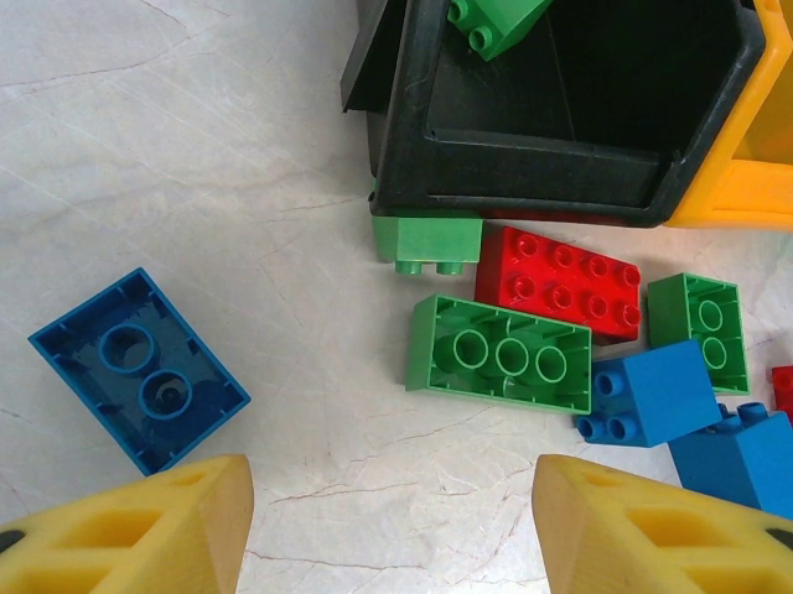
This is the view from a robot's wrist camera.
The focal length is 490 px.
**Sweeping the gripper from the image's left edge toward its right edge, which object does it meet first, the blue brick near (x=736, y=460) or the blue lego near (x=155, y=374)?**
The blue lego

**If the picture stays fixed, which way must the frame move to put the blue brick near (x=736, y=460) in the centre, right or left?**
Right

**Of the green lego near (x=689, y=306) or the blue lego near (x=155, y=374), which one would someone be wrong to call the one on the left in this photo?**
The green lego

